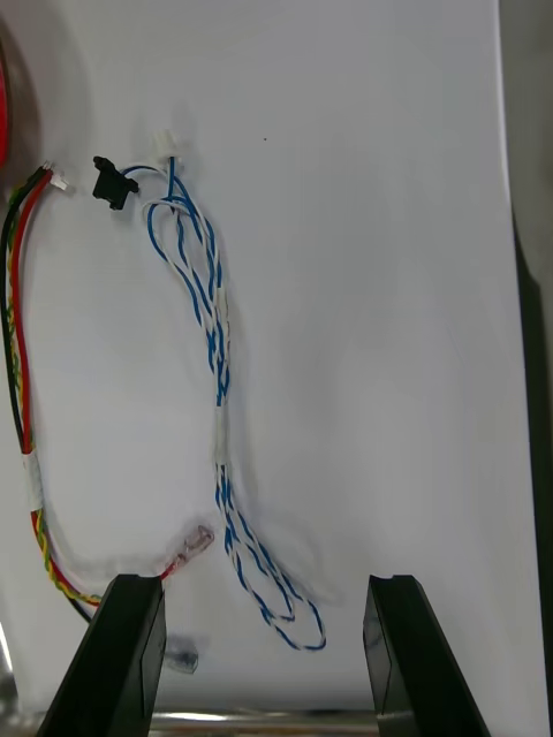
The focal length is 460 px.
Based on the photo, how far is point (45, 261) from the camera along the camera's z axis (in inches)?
5.77

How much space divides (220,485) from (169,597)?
2.18 inches

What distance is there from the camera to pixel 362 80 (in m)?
0.119

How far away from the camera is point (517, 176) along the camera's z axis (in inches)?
4.64

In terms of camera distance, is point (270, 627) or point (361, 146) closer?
point (361, 146)

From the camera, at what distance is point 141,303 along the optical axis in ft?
0.477

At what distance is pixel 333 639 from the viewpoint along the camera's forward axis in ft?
0.553

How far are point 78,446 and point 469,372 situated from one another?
5.27 inches

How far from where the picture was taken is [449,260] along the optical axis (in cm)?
12.7

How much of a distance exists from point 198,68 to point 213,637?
19.6 cm

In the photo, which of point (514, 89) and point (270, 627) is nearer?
point (514, 89)

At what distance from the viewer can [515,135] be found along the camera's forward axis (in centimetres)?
11.6

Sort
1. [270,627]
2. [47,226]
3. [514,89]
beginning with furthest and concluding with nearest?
1. [270,627]
2. [47,226]
3. [514,89]

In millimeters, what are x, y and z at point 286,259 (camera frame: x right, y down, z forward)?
(6, -32, 134)

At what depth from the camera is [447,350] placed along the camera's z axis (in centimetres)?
13.4

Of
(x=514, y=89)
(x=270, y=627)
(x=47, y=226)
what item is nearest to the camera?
(x=514, y=89)

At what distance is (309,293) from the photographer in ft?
0.446

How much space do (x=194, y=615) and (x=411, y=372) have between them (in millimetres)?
126

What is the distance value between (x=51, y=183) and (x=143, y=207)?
0.100 feet

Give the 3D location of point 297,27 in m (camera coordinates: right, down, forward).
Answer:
(0.008, -0.090, 0.118)

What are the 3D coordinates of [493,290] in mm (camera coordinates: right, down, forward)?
(64, -22, 127)

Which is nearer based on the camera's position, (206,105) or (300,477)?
(206,105)
